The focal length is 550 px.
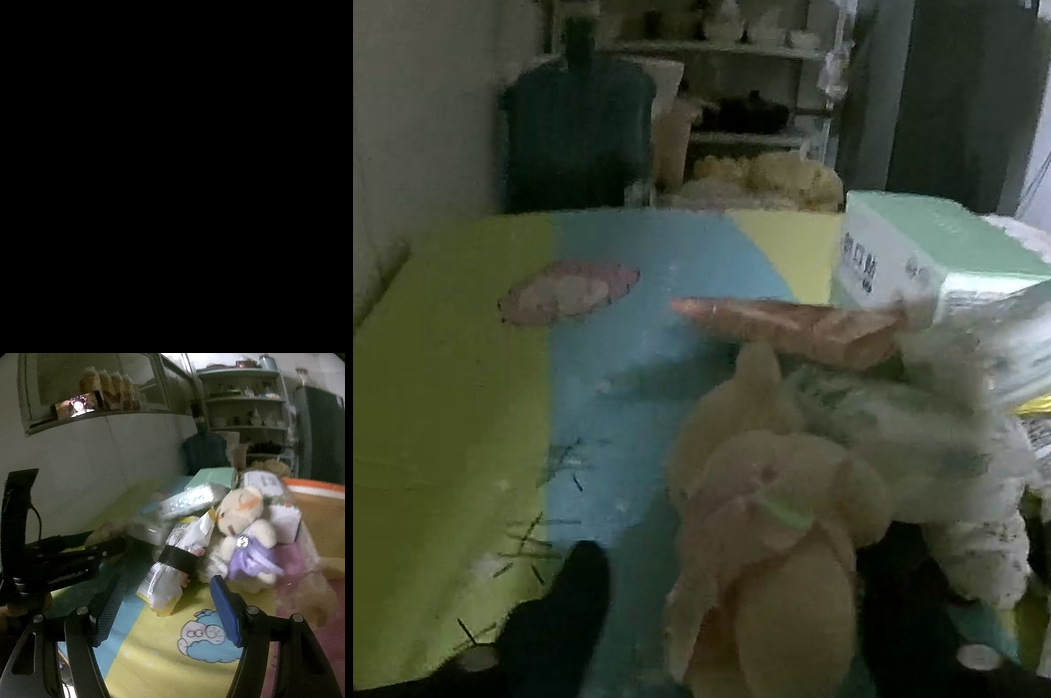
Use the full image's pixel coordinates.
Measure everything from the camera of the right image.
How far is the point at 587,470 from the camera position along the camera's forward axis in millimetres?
178

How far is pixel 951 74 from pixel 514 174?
1.619 meters

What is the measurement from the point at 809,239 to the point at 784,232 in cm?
1.9

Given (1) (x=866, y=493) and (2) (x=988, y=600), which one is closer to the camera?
(1) (x=866, y=493)

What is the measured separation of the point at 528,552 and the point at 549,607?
0.236ft

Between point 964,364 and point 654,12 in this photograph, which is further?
point 654,12

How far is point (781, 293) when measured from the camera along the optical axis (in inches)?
11.54

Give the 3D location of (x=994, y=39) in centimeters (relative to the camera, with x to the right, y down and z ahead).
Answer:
(106.0, -120.2, 157.7)

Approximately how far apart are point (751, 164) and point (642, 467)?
1.239 m

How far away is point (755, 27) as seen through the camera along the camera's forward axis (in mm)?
1684

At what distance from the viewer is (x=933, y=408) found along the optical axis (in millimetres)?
131

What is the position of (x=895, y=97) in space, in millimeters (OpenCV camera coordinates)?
(675, -922, 1718)

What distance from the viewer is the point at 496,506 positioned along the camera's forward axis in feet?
0.535

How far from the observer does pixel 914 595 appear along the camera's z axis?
0.080m

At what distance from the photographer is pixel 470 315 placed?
0.875 ft

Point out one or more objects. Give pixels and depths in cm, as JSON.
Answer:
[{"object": "cartoon-print mat", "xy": [426, 412], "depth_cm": 20.2}, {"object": "peach plush toy", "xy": [771, 553], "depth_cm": 8.5}]

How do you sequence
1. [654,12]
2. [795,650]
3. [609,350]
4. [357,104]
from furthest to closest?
[654,12] → [357,104] → [609,350] → [795,650]

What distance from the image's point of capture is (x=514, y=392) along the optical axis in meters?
0.214
